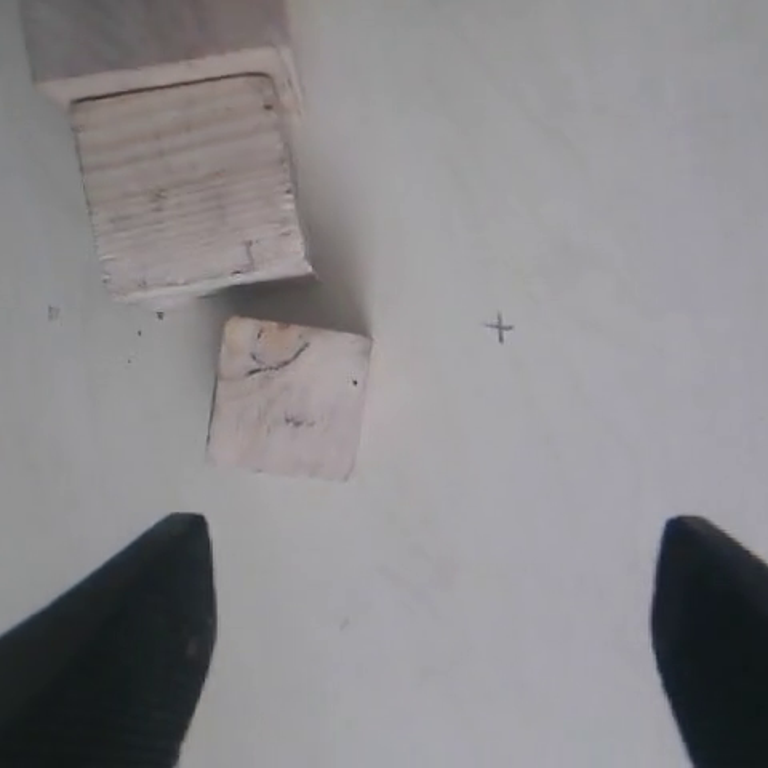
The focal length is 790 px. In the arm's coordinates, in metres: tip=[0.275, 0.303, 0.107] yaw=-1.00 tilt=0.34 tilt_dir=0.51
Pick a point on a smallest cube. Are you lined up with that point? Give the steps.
Smallest cube: pixel (292, 384)
Where the gripper would land: (414, 448)
Error right in the picture ≈ -0.033 m
Error up in the picture ≈ 0.022 m
Picture right, in the arm's axes = (cos(yaw), sin(yaw)) = (cos(-1.00), sin(-1.00)) = (0.540, -0.841)
Picture up, in the arm's axes = (-sin(yaw), cos(yaw)) = (0.841, 0.540)
Move = error right × picture right + error up × picture up = -0.033 × (0.540, -0.841) + 0.022 × (0.841, 0.540) = (0.001, 0.040) m
Goal = tip + move = (0.275, 0.303) + (0.001, 0.040) = (0.276, 0.343) m
Distance to move = √(0.001² + 0.040²) = 0.040 m
Lined up (within 0.02 m)? 0.040 ≥ 0.02, so no
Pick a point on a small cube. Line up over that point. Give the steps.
Small cube: pixel (188, 176)
Where the gripper would land: (414, 448)
Error right in the picture ≈ -0.058 m
Error up in the picture ≈ 0.073 m
Picture right, in the arm's axes = (cos(yaw), sin(yaw)) = (cos(-1.00), sin(-1.00)) = (0.540, -0.841)
Picture up, in the arm's axes = (-sin(yaw), cos(yaw)) = (0.841, 0.540)
Move = error right × picture right + error up × picture up = -0.058 × (0.540, -0.841) + 0.073 × (0.841, 0.540) = (0.030, 0.088) m
Goal = tip + move = (0.275, 0.303) + (0.030, 0.088) = (0.305, 0.391) m
Distance to move = √(0.030² + 0.088²) = 0.093 m
Already lined up (within 0.02 m)? 0.093 ≥ 0.02, so no
